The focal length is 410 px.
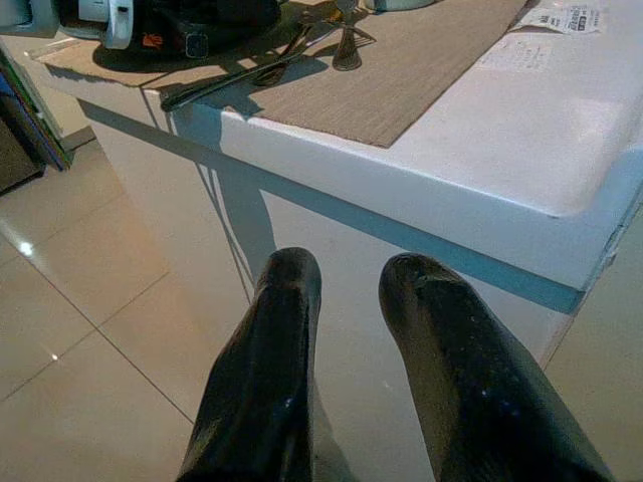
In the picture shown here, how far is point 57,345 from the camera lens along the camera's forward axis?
1.080 m

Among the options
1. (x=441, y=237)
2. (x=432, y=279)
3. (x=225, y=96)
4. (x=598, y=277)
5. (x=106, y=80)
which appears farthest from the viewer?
(x=106, y=80)

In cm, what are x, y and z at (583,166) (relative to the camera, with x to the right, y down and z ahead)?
(12.2, -3.3, 18.6)

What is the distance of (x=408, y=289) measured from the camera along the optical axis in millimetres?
85

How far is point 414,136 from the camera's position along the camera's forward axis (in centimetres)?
22.5

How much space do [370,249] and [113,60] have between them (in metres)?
0.309

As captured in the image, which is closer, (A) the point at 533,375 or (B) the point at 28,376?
(A) the point at 533,375

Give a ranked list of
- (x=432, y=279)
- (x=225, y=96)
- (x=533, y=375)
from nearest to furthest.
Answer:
(x=533, y=375) < (x=432, y=279) < (x=225, y=96)

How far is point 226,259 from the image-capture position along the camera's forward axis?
47.9cm

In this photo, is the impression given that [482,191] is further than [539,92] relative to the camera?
No

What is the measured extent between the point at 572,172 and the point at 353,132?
11.4 centimetres

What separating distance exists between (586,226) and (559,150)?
52mm

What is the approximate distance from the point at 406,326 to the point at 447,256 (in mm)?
153

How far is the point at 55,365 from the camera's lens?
1.039 m

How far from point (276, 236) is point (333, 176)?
0.129 metres

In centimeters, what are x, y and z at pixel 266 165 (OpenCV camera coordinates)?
(-3.7, -4.9, 28.0)

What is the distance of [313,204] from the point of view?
28.8 centimetres

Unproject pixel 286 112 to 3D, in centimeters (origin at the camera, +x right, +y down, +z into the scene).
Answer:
(-2.2, -8.1, 26.5)

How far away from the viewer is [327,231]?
297mm

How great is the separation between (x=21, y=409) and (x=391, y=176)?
3.742 feet

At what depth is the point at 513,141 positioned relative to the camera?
21.0 cm

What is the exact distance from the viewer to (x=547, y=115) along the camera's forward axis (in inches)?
8.86

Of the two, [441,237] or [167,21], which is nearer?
[441,237]
